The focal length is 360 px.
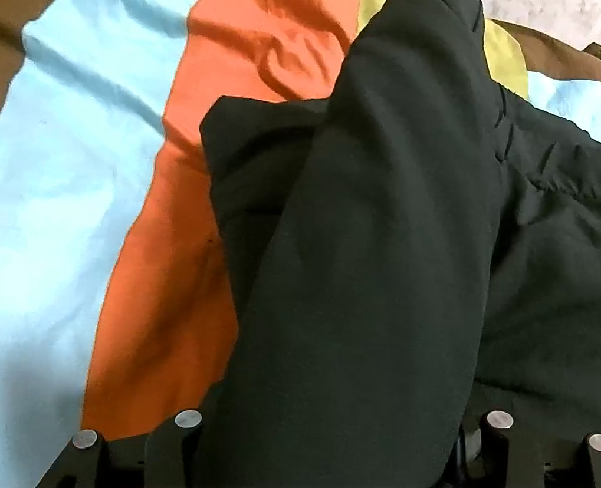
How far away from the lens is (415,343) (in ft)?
0.26

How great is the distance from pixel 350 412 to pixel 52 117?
1.122 feet

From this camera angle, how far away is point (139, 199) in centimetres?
24.6

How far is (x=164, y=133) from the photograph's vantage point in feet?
0.91

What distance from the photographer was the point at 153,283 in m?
0.22

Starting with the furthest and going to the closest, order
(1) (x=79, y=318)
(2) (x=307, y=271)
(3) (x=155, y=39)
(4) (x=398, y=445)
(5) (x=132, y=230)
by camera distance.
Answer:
1. (3) (x=155, y=39)
2. (5) (x=132, y=230)
3. (1) (x=79, y=318)
4. (2) (x=307, y=271)
5. (4) (x=398, y=445)

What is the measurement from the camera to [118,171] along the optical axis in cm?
25.0

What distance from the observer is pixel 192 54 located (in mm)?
318

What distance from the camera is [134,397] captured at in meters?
0.19

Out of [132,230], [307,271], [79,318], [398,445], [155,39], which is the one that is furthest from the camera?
[155,39]

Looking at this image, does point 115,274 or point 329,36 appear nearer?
point 115,274

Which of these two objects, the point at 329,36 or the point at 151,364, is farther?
the point at 329,36

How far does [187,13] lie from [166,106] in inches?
5.24

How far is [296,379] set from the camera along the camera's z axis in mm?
73

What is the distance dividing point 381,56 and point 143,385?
0.22 m

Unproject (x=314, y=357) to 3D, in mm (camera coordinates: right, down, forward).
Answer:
(3, 25, 76)

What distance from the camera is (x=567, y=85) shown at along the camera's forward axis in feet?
1.10

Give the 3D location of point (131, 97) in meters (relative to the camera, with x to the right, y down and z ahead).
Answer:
(-0.156, -0.131, 0.279)

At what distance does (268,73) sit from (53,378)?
1.005ft

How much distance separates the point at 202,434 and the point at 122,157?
0.25 meters

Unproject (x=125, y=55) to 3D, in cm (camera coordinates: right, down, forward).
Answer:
(-18.2, -19.0, 29.6)

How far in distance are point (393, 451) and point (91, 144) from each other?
302 millimetres

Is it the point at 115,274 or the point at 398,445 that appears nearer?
the point at 398,445
